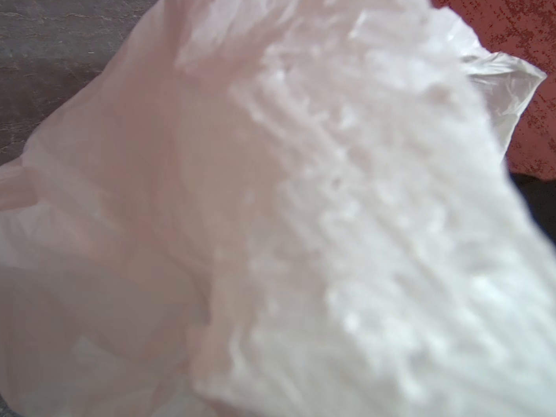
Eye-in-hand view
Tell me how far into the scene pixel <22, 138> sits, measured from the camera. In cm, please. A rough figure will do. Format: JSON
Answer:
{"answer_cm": 24}
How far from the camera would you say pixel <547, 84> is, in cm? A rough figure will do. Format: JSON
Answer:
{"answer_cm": 47}
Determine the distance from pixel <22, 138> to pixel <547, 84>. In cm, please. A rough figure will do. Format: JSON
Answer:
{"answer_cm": 75}
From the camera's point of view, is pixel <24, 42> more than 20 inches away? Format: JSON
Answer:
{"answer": false}
